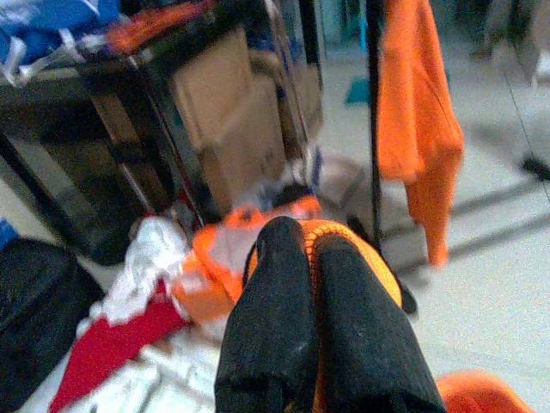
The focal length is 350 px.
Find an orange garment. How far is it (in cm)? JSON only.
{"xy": [421, 145], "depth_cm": 67.0}
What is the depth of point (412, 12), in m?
0.553
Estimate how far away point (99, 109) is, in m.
0.897
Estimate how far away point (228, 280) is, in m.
0.703
